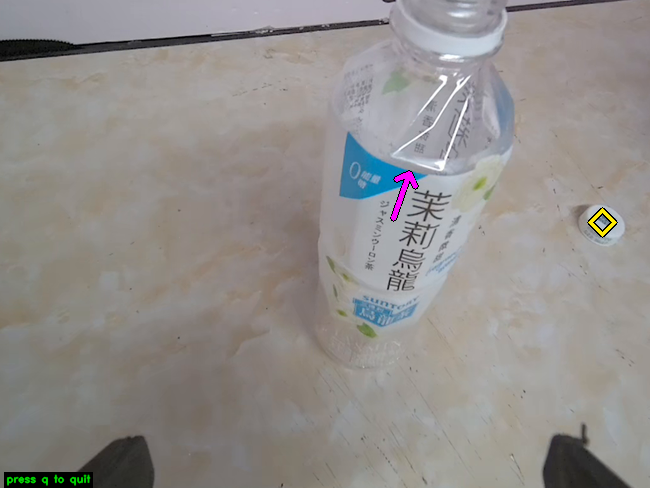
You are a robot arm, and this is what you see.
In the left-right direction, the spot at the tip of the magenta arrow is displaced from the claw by 21 mm to the right.
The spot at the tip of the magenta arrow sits 125 mm from the camera.
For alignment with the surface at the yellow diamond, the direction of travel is right.
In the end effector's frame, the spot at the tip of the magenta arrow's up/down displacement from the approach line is 43 mm up.
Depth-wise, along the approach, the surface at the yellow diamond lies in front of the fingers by 226 mm.
